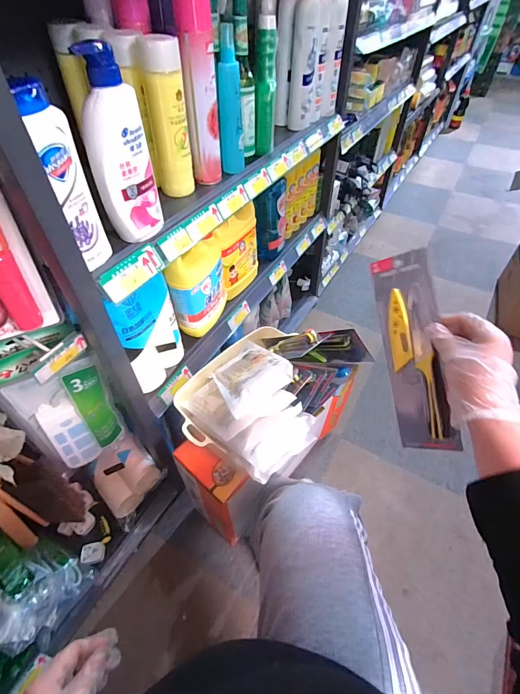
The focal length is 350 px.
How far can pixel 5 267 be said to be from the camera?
0.401 metres

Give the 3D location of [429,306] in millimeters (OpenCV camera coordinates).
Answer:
(223, -54, 456)

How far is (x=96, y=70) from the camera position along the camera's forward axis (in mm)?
389

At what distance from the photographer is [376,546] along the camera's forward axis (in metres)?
0.934

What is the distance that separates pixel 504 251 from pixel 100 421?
1940mm

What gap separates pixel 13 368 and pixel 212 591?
671mm

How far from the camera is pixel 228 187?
2.117 ft

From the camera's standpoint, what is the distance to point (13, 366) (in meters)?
0.530

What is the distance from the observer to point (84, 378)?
2.018 ft

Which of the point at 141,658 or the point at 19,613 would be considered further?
the point at 141,658

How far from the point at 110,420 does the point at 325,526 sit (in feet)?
1.553

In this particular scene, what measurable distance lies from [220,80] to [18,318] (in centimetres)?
50.3

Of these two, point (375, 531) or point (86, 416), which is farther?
point (375, 531)

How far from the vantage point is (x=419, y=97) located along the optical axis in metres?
1.716

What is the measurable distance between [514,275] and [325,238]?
776mm

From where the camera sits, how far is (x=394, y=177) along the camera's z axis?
86.27 inches

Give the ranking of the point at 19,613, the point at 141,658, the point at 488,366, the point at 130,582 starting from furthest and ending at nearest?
the point at 130,582 > the point at 141,658 > the point at 19,613 > the point at 488,366

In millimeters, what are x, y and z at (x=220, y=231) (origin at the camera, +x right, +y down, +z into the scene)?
(-83, -245, 735)

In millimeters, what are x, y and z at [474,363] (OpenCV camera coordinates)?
(234, 18, 377)

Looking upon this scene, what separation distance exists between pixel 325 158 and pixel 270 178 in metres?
0.437

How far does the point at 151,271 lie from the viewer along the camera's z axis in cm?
51.3

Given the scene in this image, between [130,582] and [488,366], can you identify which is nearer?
[488,366]

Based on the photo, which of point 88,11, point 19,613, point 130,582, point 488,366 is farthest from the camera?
point 130,582
